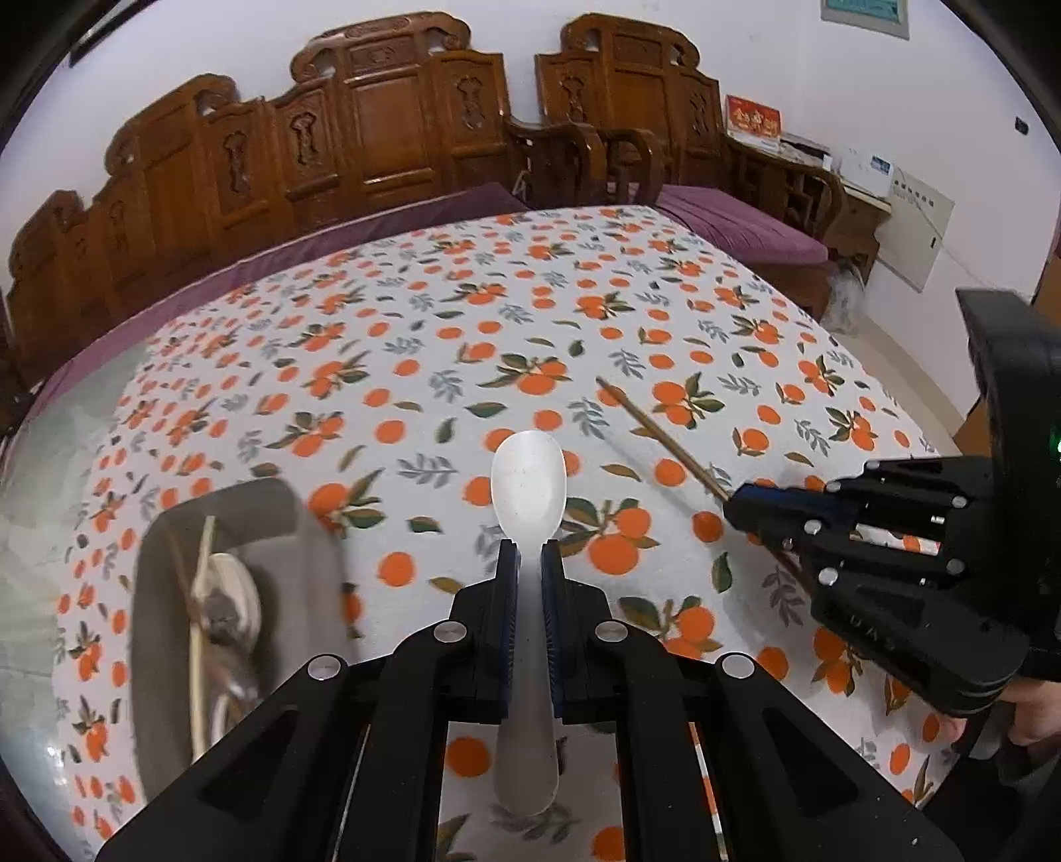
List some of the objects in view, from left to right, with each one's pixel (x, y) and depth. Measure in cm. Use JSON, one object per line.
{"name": "wooden chopstick", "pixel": [709, 481], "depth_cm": 23.4}
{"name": "purple seat cushion", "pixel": [751, 236], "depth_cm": 76.2}

